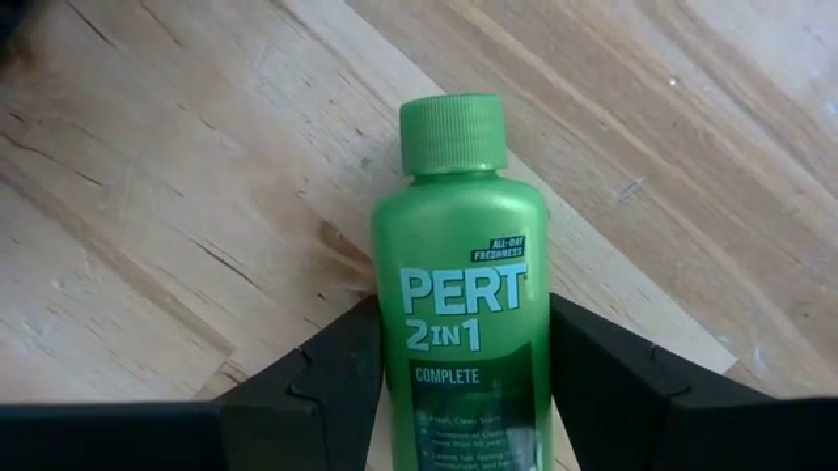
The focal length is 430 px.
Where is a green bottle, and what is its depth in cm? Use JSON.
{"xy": [461, 226], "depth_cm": 8.2}
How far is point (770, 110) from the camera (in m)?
0.100
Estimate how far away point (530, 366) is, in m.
0.087
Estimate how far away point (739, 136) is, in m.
0.101
